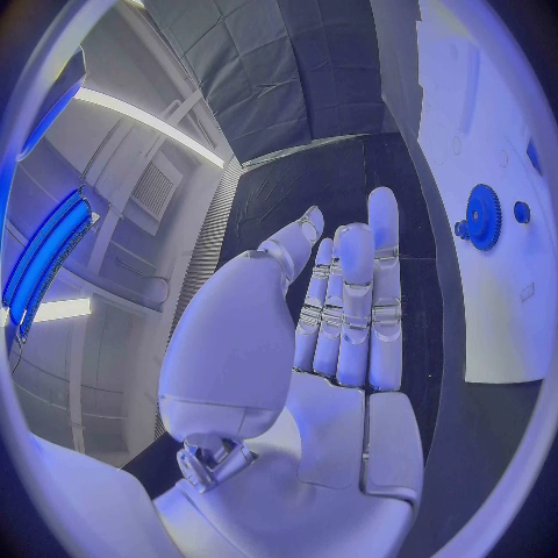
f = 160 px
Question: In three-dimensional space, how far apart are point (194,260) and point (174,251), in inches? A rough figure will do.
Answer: They're about 24 in apart.

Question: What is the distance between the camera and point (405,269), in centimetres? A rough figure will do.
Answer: I'd estimate 65 cm.

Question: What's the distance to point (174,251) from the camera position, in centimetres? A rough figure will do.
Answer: Roughly 174 cm.

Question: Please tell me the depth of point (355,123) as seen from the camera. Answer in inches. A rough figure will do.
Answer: 36 in.

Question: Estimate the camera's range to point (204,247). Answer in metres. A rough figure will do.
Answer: Maybe 1.43 m.

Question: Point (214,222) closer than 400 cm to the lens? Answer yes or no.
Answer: Yes.

